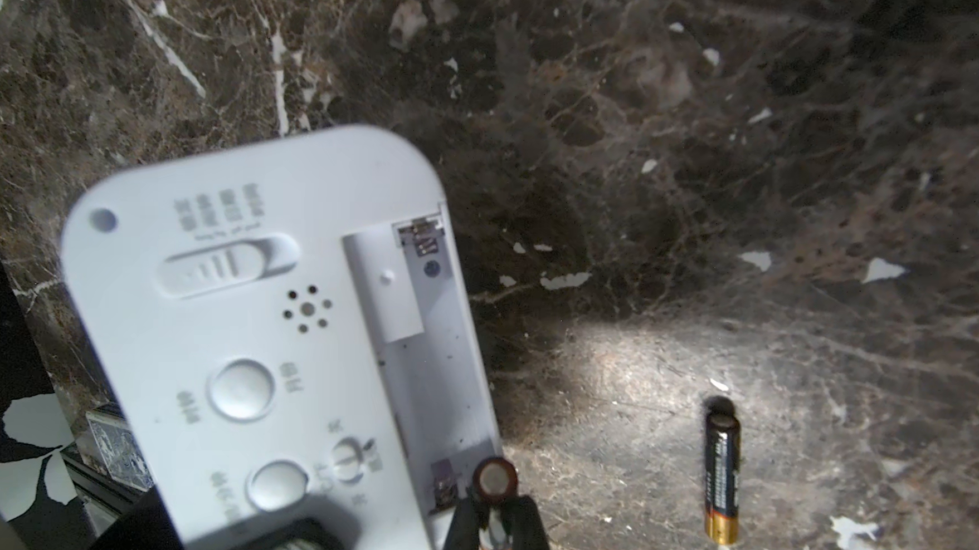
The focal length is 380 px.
To line up with the battery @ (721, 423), the gripper must shift right.
Moving straight along its axis, the tool tip reaches the level of the battery after 2.9 cm.
